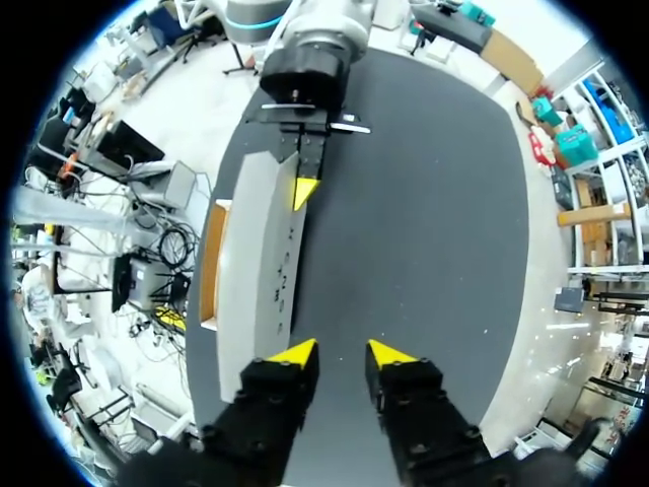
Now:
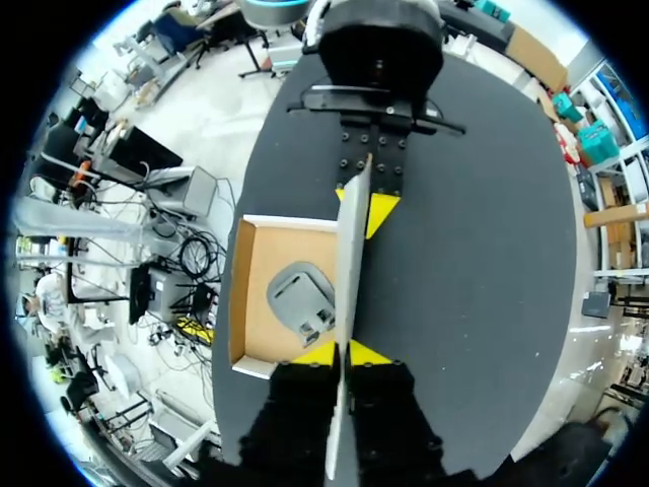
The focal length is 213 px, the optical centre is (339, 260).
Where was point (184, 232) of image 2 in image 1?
[163, 224]
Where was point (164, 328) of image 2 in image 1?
[143, 319]
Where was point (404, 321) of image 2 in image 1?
[342, 289]
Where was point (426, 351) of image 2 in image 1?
[364, 318]
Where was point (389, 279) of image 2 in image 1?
[329, 253]
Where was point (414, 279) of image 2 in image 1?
[350, 254]
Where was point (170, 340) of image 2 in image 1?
[149, 331]
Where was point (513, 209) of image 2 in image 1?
[453, 197]
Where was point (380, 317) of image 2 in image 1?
[321, 284]
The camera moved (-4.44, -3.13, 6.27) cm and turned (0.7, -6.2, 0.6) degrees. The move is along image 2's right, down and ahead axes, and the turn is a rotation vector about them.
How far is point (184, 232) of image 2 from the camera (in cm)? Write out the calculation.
Match in image 1: (163, 224)
Lens distortion: too large to triangulate
Depth by eye ≈ 91.8 cm
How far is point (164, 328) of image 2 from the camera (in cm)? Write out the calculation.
Match in image 1: (143, 319)
Lens distortion: too large to triangulate
Depth by eye ≈ 102.3 cm
